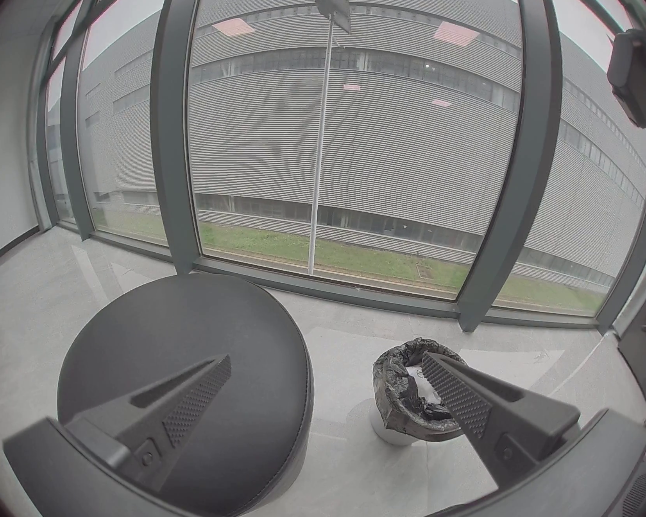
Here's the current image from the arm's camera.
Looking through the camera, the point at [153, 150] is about 64.7 centimeters away.
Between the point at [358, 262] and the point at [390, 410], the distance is 64.2 centimeters.
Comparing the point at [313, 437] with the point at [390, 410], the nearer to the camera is the point at [390, 410].
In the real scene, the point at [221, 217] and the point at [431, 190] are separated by 94.4 centimeters, point to point.
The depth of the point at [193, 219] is 94.5 centimeters.
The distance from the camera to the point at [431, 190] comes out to 70.5 centimeters.
